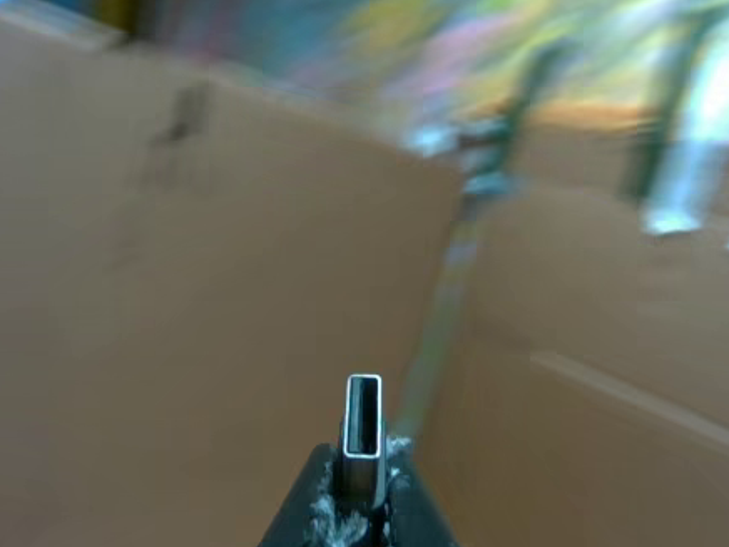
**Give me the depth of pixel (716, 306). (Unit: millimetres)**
It's about 752 millimetres away.

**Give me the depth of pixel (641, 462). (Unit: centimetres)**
80.9 centimetres from the camera.

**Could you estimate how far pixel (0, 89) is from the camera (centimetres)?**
The camera is 49.1 centimetres from pixel (0, 89).

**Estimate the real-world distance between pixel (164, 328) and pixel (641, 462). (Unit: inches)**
~28.2 inches

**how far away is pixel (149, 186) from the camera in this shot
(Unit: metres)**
About 0.612 metres.

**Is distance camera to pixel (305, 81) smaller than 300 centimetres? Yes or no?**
Yes

